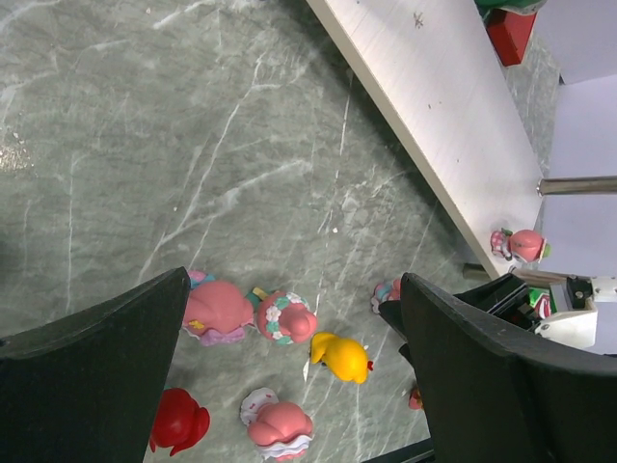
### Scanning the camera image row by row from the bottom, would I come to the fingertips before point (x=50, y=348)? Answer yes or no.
No.

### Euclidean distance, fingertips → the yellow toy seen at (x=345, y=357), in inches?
The yellow toy seen at (x=345, y=357) is 8 inches away.

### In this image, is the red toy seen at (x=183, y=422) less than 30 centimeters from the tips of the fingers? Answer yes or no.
Yes

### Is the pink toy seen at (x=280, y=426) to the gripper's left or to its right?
Left, that's it.

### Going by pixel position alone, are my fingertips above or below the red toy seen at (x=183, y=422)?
The fingertips appear above the red toy seen at (x=183, y=422) in the picture.

